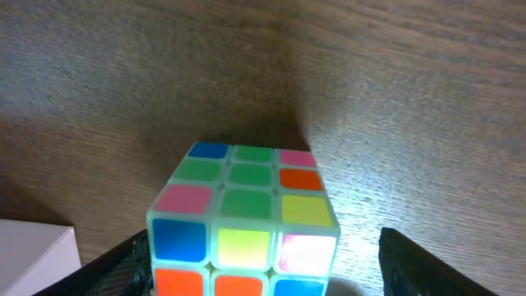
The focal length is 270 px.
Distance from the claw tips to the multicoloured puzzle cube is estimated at 2.4 cm.
